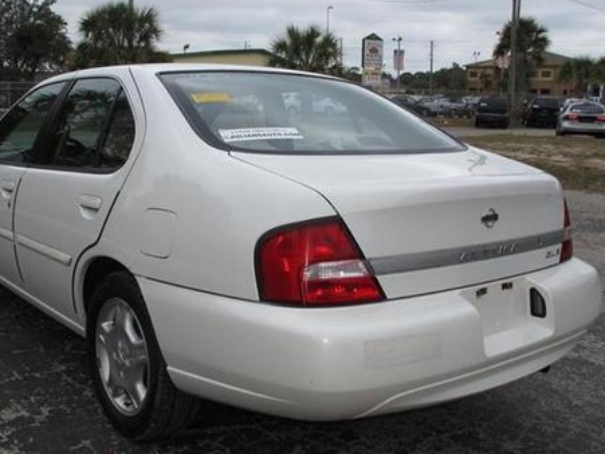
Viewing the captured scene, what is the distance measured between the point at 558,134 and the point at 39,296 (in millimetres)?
24430

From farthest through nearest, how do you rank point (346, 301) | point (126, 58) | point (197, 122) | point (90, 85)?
1. point (126, 58)
2. point (90, 85)
3. point (197, 122)
4. point (346, 301)

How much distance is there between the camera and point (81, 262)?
304 centimetres

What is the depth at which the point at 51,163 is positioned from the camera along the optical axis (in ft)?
11.4

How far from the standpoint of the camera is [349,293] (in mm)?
2322

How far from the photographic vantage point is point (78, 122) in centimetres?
346

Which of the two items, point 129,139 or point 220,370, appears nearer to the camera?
point 220,370

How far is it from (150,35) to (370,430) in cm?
2557

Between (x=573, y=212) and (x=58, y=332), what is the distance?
6.52 m

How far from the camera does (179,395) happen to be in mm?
2709

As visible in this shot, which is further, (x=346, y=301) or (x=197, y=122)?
(x=197, y=122)

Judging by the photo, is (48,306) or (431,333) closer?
(431,333)

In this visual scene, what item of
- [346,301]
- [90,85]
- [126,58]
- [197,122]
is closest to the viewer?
[346,301]

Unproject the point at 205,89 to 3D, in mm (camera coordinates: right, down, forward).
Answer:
(-416, -592, 3154)

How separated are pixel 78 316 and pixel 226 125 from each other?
1.09 meters

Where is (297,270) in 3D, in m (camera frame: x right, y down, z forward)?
(-0.02, 0.13, 2.29)

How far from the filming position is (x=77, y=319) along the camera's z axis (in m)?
3.21

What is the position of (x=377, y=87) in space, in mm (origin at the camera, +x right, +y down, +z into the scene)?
(1959, -3643, 19489)

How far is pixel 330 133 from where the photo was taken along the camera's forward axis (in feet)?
10.2

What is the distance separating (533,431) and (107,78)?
2.42m

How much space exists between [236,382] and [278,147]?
3.00ft

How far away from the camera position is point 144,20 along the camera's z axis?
1043 inches

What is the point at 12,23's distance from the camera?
1696 inches
